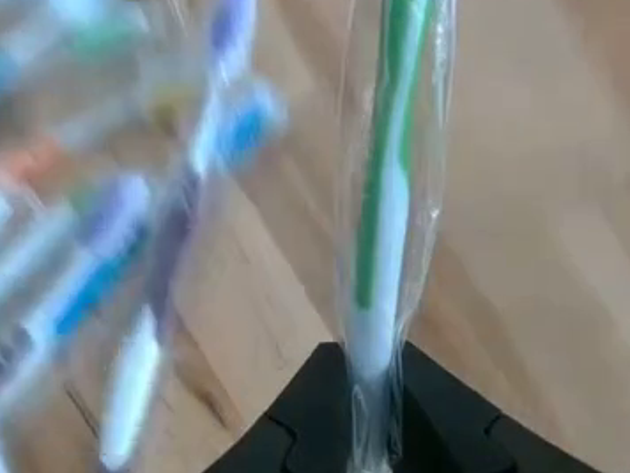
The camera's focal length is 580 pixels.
Operator: Are the camera and pixel column 269, row 126 separated by more than 3 inches?
a) Yes
b) No
Robot: a) Yes
Operator: What's the camera's distance to pixel column 602, row 93?
a) 8.0 inches
b) 3.9 inches
c) 1.9 inches
Robot: a) 8.0 inches
Operator: Distance, pixel column 602, row 93 to pixel column 232, row 82?
a) 11.2 inches
b) 5.2 inches
Robot: b) 5.2 inches
Operator: the depth at pixel column 261, row 372?
a) 8.0 inches
b) 17.4 inches
Robot: a) 8.0 inches
Operator: From the camera, how far is pixel column 232, row 82?
a) 4.1 inches
b) 8.2 inches
Robot: b) 8.2 inches
Operator: Tell me how far into the scene pixel column 287, row 321 sits, measured from the camera.
a) 8.0 inches
b) 3.8 inches
Robot: a) 8.0 inches
Operator: From this vantage point, how far off is pixel column 614, row 310?
a) 14.3 inches
b) 4.2 inches
c) 7.8 inches
Robot: c) 7.8 inches
